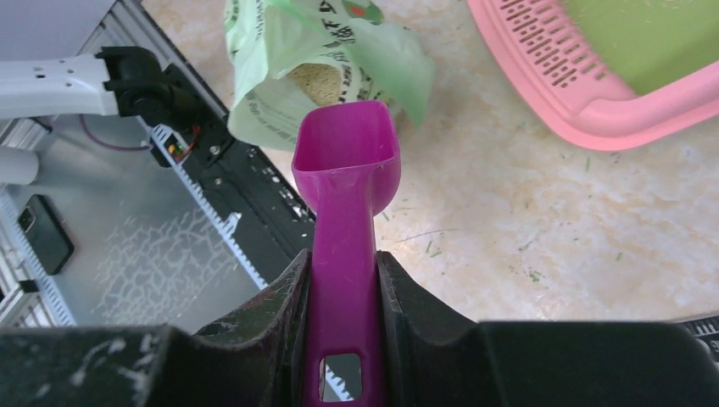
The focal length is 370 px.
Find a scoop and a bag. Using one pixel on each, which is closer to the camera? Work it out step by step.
Scoop: at (340, 178), depth ≈ 16.0 cm
Bag: at (318, 51), depth ≈ 28.5 cm
Comparison: 16.0 < 28.5
Closer: scoop
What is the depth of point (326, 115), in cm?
21.5
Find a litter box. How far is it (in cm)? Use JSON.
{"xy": [635, 72], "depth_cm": 39.8}
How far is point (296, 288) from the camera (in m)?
0.10
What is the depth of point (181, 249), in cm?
58.5
